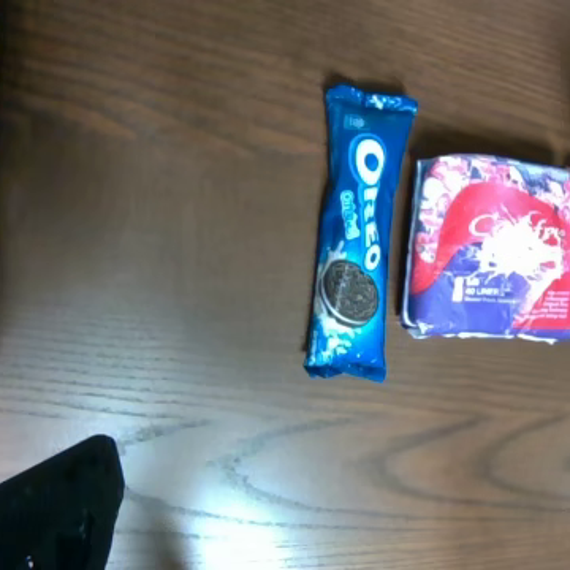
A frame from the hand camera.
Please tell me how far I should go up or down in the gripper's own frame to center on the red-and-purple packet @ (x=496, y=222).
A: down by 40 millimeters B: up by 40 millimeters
A
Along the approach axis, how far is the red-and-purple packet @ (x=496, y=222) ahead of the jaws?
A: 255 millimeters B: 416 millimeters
A
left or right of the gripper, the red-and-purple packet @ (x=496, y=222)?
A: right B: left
A
